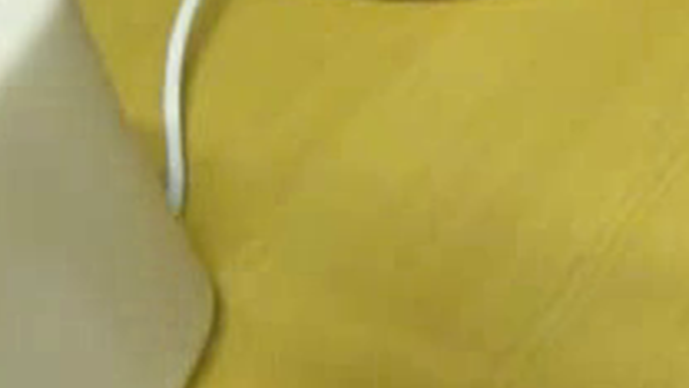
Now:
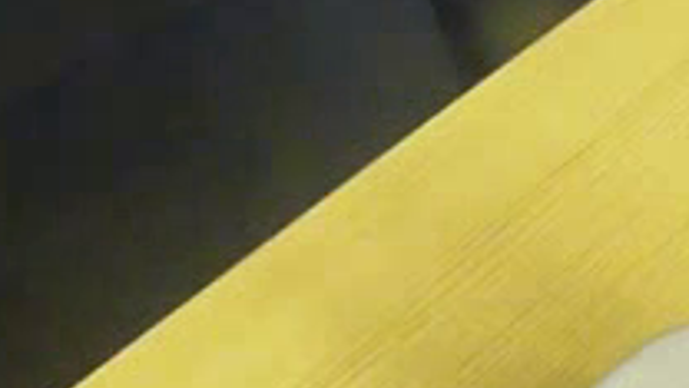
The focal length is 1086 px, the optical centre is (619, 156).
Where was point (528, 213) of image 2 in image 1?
out of view
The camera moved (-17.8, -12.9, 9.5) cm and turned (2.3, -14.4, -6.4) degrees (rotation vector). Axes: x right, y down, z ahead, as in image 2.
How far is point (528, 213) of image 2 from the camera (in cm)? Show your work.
Match in image 1: out of view, so can't triangulate
Depth ≈ 48.0 cm
